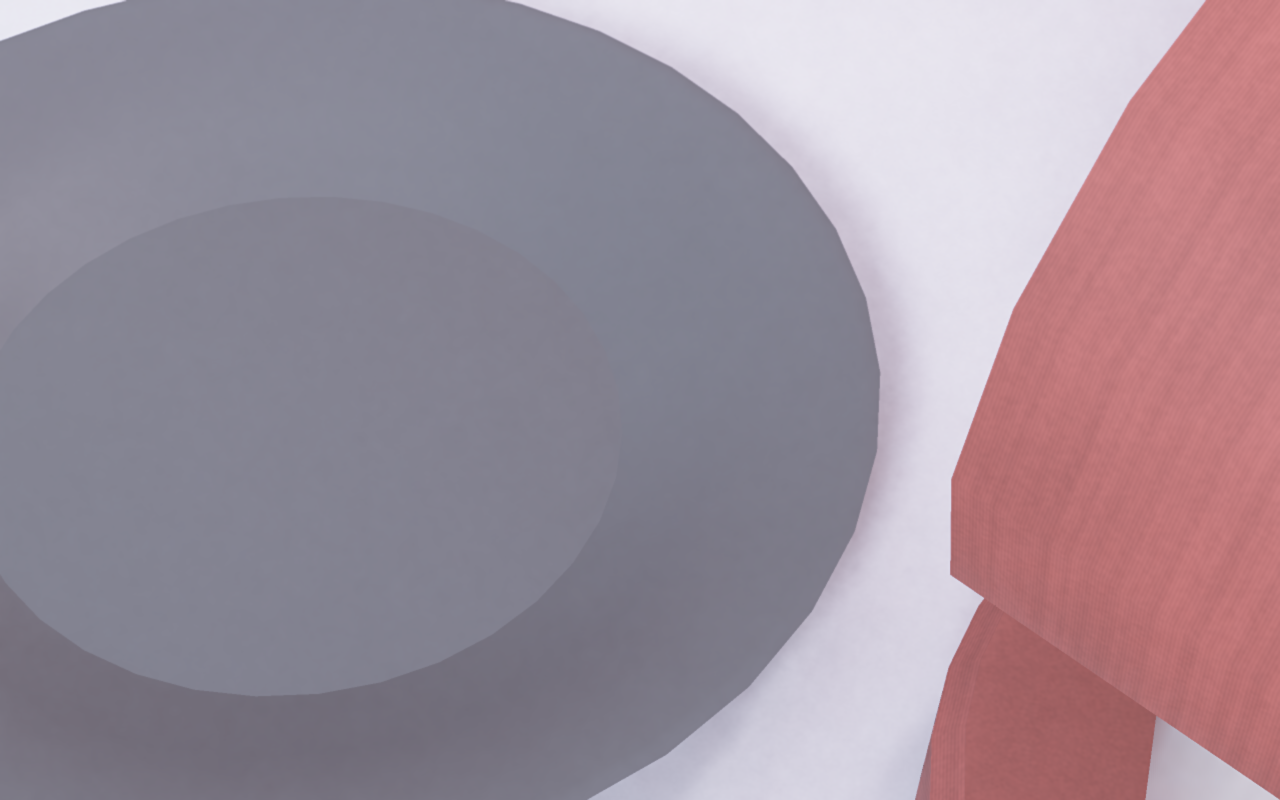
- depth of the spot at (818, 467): 34.0 centimeters
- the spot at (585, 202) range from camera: 39.0 centimeters
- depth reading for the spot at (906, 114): 42.3 centimeters
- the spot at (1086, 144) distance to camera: 41.9 centimeters
